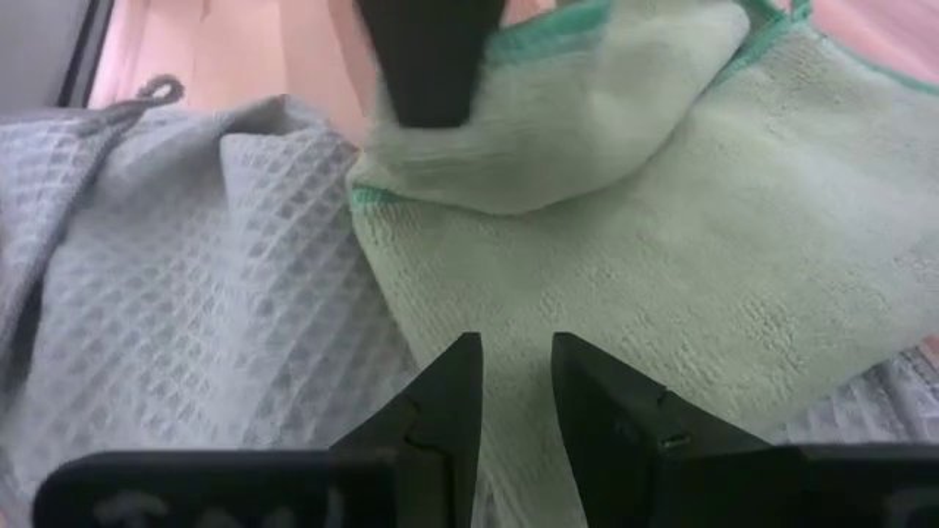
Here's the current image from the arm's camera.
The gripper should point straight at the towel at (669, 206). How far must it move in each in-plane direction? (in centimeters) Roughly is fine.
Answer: 5 cm right; 2 cm up
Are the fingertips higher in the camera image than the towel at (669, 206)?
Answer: No
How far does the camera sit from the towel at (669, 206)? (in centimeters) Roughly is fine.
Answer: About 15 cm
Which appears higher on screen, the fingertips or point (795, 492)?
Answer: The fingertips
